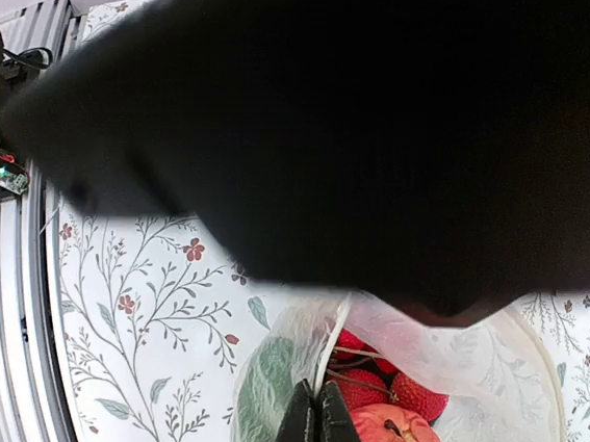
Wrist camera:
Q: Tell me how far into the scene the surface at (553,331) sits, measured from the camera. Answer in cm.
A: 31 centimeters.
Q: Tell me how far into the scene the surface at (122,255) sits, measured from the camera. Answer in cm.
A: 29 centimeters.
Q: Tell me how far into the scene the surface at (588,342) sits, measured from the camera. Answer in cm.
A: 31 centimeters.
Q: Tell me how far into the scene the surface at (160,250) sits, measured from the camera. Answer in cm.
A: 29 centimeters.
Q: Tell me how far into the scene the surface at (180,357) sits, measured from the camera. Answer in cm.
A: 27 centimeters.
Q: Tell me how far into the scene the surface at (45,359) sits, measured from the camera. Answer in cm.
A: 25 centimeters.
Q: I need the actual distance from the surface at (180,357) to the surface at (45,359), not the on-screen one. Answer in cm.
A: 14 centimeters.
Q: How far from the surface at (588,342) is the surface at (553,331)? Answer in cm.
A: 7 centimeters.
